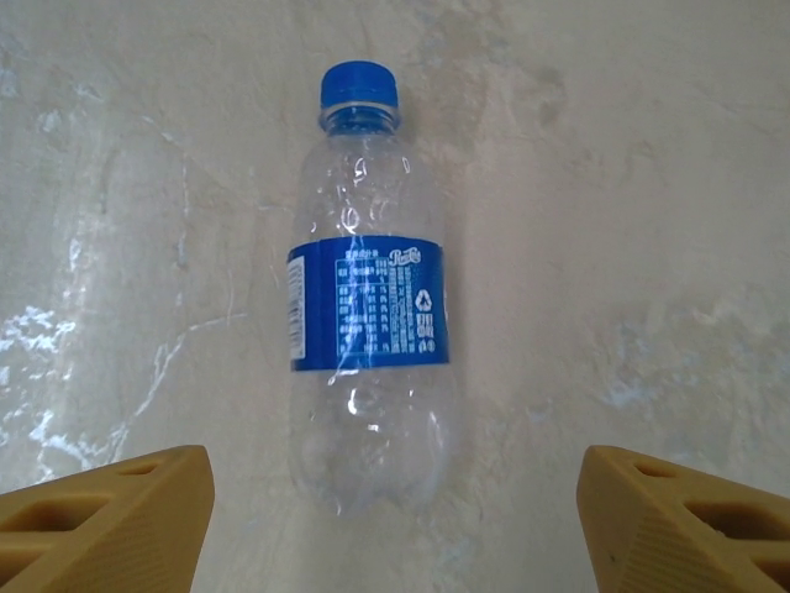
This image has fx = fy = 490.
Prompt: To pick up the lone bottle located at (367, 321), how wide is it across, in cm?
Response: 5.2

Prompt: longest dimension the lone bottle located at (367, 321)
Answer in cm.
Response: 15.4

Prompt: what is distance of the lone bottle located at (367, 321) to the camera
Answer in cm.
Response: 15.0

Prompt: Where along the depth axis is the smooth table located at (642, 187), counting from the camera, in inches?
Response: 9.6

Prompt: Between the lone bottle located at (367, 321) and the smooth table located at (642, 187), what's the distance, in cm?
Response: 17.6

